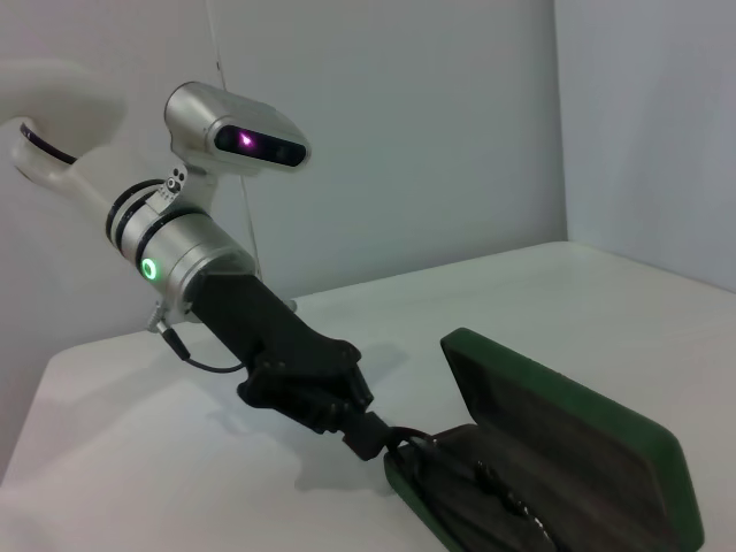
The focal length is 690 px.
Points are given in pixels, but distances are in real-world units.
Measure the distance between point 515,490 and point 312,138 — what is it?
50.1 centimetres

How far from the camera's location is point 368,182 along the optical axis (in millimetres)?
809

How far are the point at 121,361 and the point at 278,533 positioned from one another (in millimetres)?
333

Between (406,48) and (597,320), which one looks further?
(406,48)

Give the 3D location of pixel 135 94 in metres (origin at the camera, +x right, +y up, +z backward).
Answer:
(-0.238, 0.182, -0.695)

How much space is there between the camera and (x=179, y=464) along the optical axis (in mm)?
479

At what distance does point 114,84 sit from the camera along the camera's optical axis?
2.246 ft

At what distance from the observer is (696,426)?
0.450 metres

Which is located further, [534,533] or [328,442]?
[328,442]

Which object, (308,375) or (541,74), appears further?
(541,74)

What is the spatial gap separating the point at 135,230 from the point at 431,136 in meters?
0.471

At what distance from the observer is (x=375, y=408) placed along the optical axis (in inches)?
20.64

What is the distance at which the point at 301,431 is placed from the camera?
19.81 inches

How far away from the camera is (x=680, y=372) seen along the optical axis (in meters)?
0.524

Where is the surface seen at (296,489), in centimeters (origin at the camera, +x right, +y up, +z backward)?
(-5.0, -13.2, -43.6)

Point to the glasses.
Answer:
(506, 489)

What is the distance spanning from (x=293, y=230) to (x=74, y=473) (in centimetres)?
38.1

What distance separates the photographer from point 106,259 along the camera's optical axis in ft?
2.396
